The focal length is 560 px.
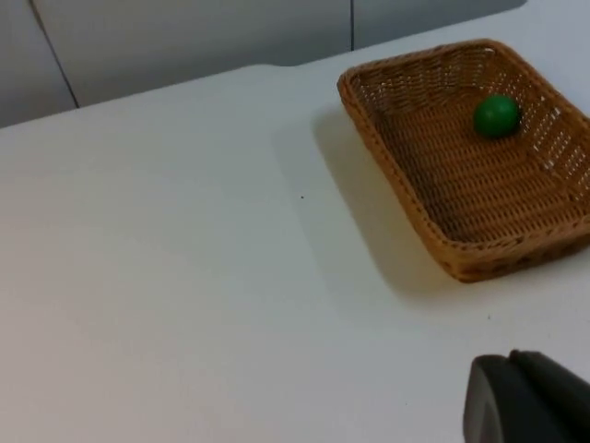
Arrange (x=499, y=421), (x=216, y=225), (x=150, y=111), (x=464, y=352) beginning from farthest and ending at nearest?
(x=150, y=111)
(x=216, y=225)
(x=464, y=352)
(x=499, y=421)

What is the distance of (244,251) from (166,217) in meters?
0.100

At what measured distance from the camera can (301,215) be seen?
0.571 metres

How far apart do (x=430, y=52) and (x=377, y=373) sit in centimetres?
36.8

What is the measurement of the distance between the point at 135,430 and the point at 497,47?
0.529 metres

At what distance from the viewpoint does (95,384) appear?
46.0 cm

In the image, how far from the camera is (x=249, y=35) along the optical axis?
77.9 cm

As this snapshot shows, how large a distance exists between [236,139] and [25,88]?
0.300 meters

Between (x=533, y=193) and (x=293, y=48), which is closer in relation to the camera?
(x=533, y=193)

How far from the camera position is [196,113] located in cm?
71.0

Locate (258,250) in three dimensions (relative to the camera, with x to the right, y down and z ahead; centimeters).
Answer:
(-3.8, 1.8, 54.4)

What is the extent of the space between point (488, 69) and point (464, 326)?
319 mm

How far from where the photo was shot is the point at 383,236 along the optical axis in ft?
1.780

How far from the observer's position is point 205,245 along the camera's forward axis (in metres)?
0.554

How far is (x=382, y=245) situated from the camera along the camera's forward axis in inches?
21.08

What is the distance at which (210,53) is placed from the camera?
0.781 m

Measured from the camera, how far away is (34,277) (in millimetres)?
543

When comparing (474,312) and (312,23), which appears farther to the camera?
(312,23)

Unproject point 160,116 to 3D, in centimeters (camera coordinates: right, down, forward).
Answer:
(-17.2, -14.4, 71.0)

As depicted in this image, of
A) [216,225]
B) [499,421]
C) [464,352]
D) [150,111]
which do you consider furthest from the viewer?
[150,111]

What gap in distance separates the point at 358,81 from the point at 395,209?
157mm

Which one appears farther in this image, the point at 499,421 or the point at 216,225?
the point at 216,225

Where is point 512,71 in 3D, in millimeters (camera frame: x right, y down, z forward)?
(229, -172, 612)
